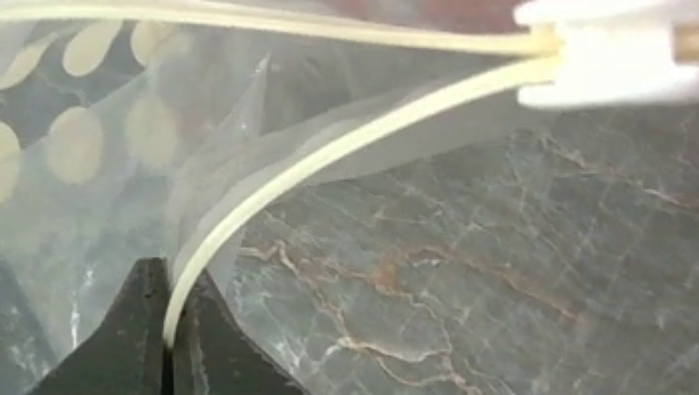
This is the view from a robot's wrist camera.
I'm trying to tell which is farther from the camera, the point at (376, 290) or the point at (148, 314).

The point at (376, 290)

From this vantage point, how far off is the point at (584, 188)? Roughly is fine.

Around 310 mm

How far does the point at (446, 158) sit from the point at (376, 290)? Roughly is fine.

Around 55 mm

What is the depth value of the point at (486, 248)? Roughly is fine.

Around 317 mm

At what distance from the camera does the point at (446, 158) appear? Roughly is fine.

Around 332 mm

